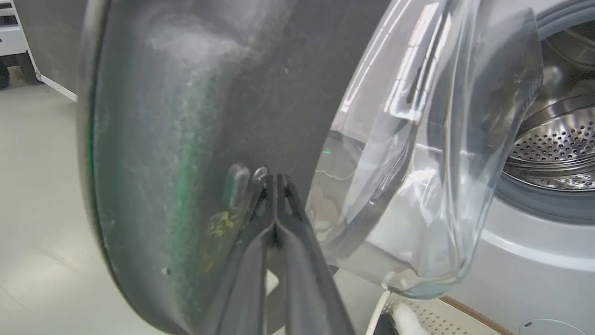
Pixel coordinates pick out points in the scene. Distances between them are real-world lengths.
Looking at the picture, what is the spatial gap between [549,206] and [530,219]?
37 mm

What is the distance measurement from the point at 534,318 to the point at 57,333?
96.4 centimetres

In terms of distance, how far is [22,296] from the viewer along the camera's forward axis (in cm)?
50.3

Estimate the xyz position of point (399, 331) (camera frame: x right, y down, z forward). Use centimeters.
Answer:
(17.8, 28.8, 44.9)

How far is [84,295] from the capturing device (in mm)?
521

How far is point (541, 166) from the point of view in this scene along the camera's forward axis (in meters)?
0.435

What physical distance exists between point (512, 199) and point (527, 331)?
0.313 metres

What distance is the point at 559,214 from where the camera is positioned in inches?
16.75

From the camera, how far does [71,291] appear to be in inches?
20.61

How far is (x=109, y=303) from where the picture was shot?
0.515 metres

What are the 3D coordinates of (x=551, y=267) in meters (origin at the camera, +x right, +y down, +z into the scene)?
(0.448, 0.177, 0.449)

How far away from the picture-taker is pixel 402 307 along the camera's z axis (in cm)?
45.3

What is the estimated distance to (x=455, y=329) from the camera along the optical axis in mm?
478

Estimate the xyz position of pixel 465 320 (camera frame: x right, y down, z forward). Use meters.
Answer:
(0.305, 0.278, 0.466)

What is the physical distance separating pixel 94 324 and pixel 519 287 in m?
0.857

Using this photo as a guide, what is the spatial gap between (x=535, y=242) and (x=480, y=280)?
5.48 inches

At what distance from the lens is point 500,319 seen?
1.803ft
